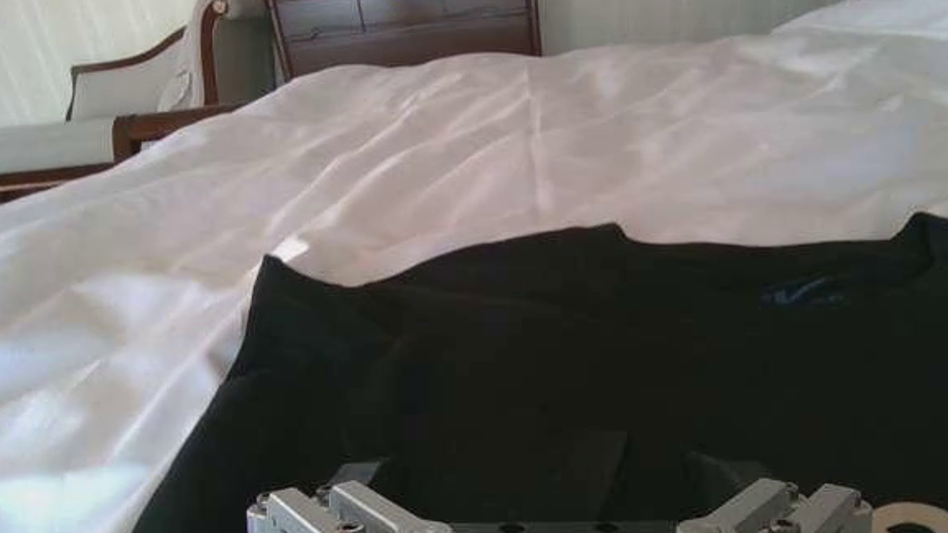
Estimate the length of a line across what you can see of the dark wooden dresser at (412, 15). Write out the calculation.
True span ~ 108.6 cm
Edge pixels: (275, 28), (537, 4)
Span in pixels = sqrt((537 - 275)**2 + (28 - 4)**2) = 263 px
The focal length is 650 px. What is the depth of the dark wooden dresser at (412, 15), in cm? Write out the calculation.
Depth = focal length * true span / span in pixels = 650 * 108.6 / 263 = 268.4 cm
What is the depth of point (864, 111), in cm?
57.8
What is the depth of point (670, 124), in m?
0.622
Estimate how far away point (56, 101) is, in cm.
315.7
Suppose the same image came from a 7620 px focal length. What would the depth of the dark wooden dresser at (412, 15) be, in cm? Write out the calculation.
Depth = focal length * true span / span in pixels = 7620 * 108.6 / 263 = 3146.5 cm
